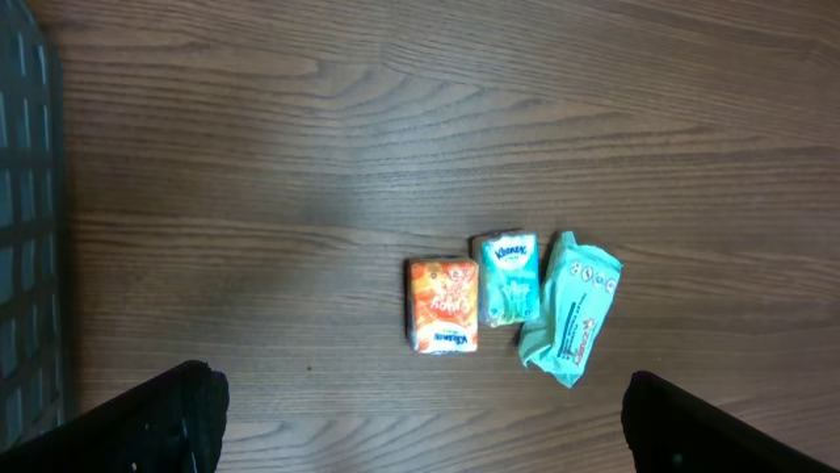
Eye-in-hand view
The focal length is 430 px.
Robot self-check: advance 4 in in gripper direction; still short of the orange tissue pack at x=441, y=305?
yes

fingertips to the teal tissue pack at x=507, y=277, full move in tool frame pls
It's 2.7 in right, 4.2 in down and 8.8 in forward.

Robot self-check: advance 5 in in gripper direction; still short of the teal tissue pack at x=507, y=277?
yes

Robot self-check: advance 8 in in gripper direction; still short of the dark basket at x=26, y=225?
no

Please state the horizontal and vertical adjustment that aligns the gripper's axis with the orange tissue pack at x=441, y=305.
Move 0.6 in right and 4.7 in down.

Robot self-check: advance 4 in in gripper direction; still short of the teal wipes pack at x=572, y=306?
yes

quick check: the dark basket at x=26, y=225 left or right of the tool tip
Left, judging by the image.

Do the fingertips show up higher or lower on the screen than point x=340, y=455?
The fingertips are higher in the image.

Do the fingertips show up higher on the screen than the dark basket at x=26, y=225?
No.

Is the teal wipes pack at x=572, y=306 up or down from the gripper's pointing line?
To aim directly at the teal wipes pack at x=572, y=306, the end effector must shift, in its own frame, down.

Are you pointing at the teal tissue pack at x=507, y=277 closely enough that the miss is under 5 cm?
no

